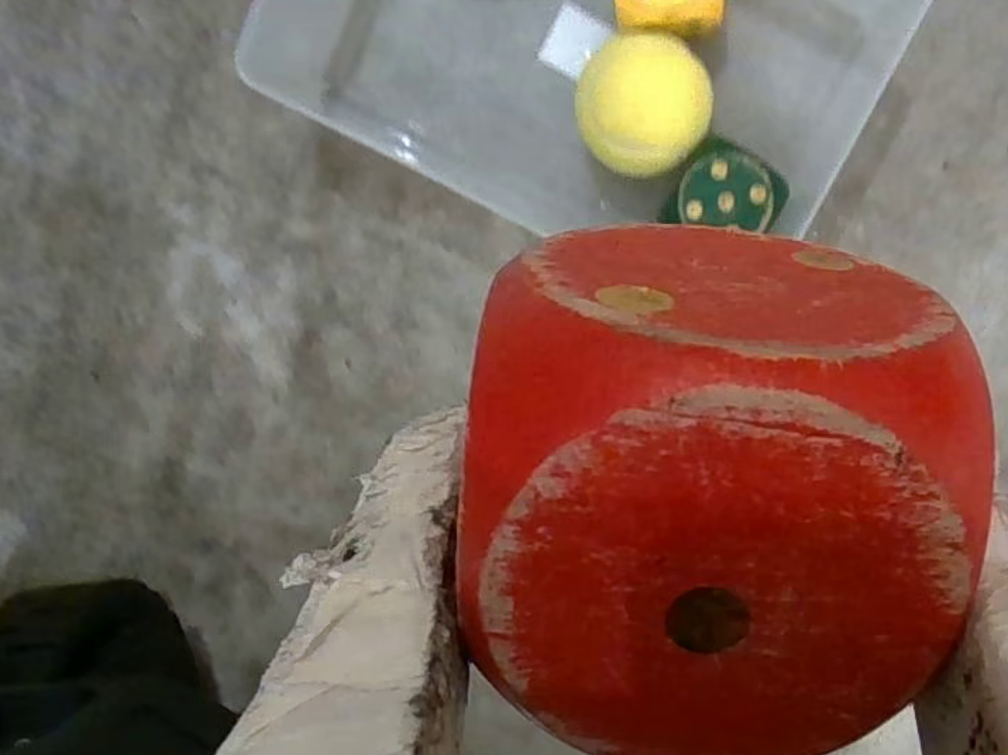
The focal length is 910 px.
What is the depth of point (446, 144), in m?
0.478
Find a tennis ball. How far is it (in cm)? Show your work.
Pixel: (640, 89)
Opposite edges: (575, 104), (712, 104)
Span in pixels = 712 − 575 = 137 px
Actual span ≈ 6.5 cm
Distance = focal length × actual span / span in pixels = 910 × 6.5 / 137 = 43.2 cm
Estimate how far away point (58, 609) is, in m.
0.472
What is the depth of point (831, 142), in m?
0.439
